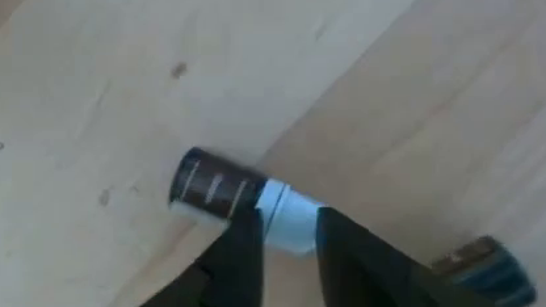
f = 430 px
Operator: Does the small bottle at (218, 188) lie left or right of the jaws? Answer in JSON.
Robot: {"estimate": "left"}
Operator: Along the gripper's axis, how far is the small bottle at (218, 188) ahead of the jaws in centimetres? Answer in JSON.
Robot: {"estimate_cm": 1.0}
